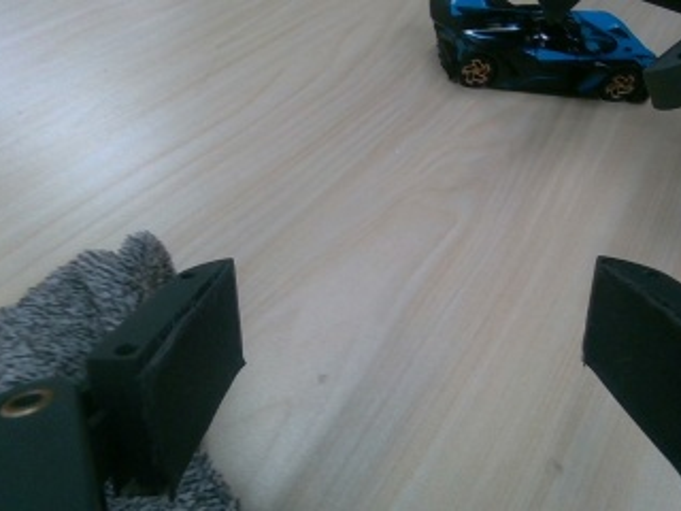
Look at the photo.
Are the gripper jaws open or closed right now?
The jaws are open, with a wide gap between them.

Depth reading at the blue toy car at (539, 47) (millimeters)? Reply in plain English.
The blue toy car at (539, 47) has a depth from the camera of 270 millimeters.

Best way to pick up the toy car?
Grip gently across its sides.

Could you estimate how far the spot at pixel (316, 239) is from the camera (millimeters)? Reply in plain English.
The camera is separated from the spot at pixel (316, 239) by 209 millimeters.

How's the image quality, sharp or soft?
It's a bit soft and grainy, but the main objects are still clear.

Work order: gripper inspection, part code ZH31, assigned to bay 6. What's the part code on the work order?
ZH31

